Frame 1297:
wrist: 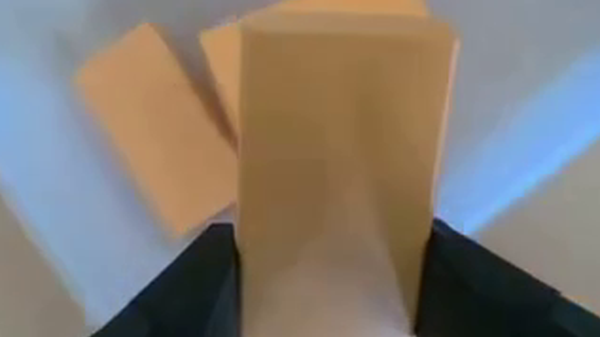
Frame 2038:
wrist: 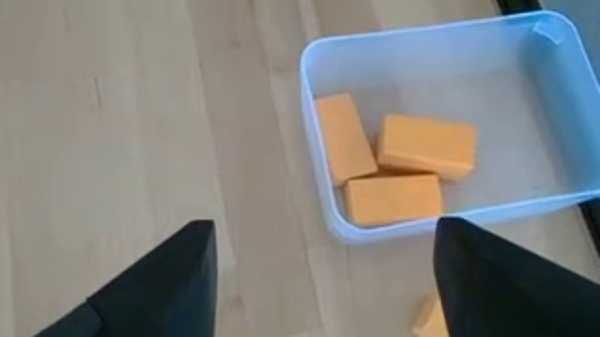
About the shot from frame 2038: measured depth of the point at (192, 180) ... 421 mm
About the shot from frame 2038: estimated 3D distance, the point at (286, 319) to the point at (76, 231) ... 149 mm
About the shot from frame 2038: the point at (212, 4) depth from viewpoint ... 471 mm
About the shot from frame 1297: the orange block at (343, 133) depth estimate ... 86 mm
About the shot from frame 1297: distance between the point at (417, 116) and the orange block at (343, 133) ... 10 mm
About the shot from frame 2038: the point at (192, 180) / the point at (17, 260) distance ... 124 mm
